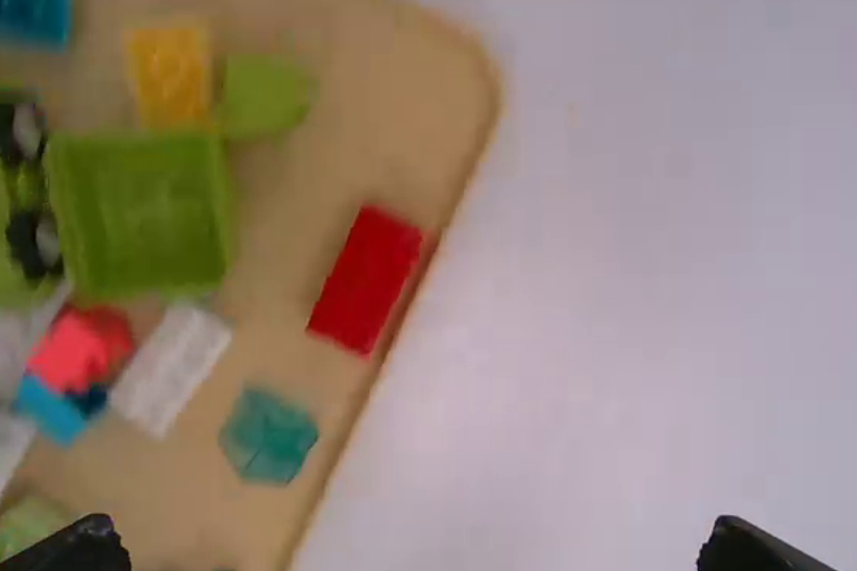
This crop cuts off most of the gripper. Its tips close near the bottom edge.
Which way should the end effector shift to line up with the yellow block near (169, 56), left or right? left
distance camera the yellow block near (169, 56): approximately 24.5cm
